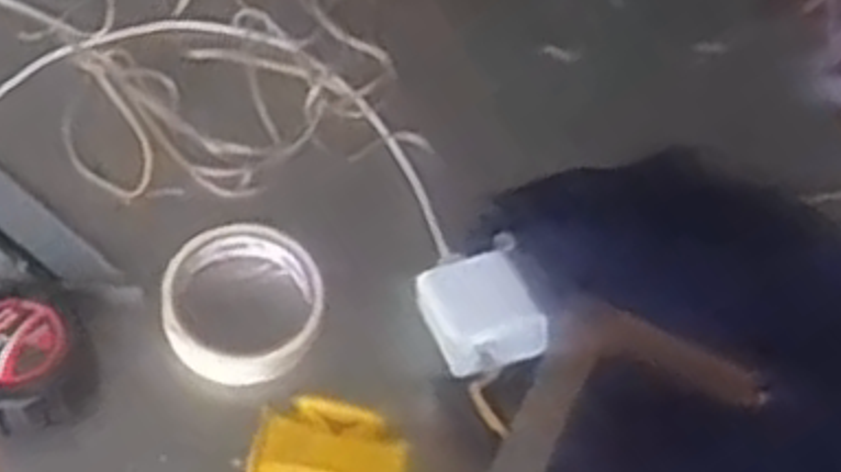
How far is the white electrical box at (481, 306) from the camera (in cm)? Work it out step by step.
Edges: (454, 258), (509, 368)
True size ≈ 6.7 cm
Apparent size = √((509 - 454)² + (368 - 258)²) = 123 px
Focal length ≈ 1450 px
Distance = focal length · true size / apparent size = 1450 · 6.7 / 123 = 79.0 cm
